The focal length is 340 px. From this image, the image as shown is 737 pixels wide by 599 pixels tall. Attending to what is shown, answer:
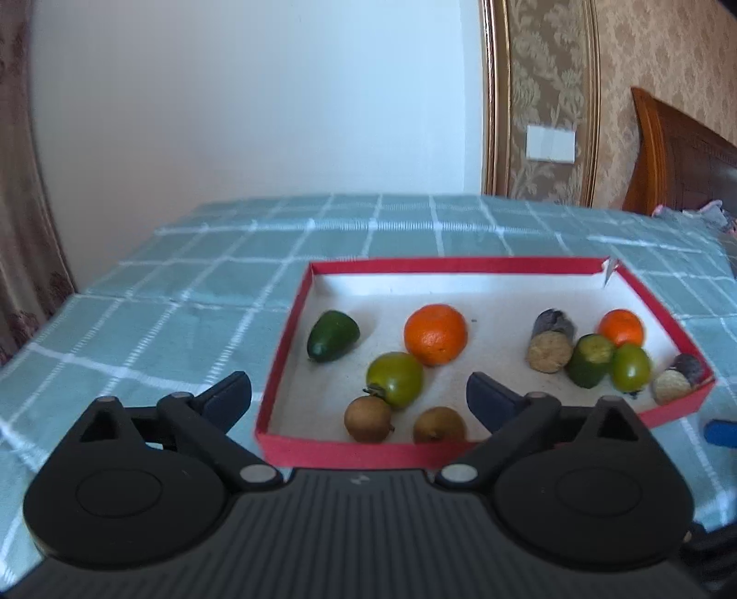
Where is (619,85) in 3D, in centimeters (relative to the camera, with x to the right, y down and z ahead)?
(83.3, -66.0, 70.1)

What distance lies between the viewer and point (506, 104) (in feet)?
2.198

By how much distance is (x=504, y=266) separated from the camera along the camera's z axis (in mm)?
297

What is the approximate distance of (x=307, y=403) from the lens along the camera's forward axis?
0.205 m

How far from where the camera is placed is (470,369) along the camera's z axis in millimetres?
223

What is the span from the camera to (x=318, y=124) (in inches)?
28.71

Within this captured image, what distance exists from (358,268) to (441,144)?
63.4 centimetres

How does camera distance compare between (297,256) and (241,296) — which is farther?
(297,256)

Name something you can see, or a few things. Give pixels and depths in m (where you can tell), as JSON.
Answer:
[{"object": "wooden headboard", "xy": [682, 157]}, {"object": "red tray", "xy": [304, 445], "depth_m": 0.148}, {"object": "green tomato", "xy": [396, 379], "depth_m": 0.190}, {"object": "dark green avocado", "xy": [333, 335], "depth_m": 0.229}]

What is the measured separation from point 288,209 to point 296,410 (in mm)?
431

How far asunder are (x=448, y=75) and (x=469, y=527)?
894mm

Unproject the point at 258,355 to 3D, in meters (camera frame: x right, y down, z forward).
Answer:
(-0.077, 0.049, 0.251)

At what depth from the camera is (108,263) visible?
79.5 cm

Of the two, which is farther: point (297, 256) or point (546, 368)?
point (297, 256)

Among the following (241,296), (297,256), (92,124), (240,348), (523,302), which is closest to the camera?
(240,348)

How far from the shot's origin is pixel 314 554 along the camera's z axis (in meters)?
0.040

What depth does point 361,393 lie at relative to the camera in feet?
0.690

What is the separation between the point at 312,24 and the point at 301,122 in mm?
251
